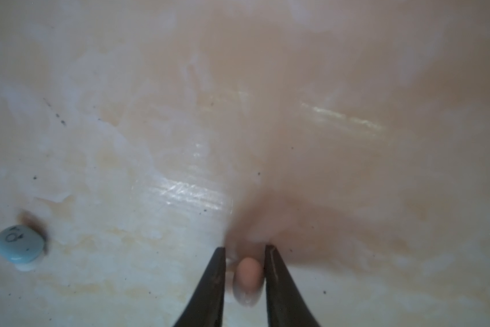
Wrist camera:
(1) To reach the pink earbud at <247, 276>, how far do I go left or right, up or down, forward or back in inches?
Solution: 0.1 to the right / 0.1 down / 0.3 back
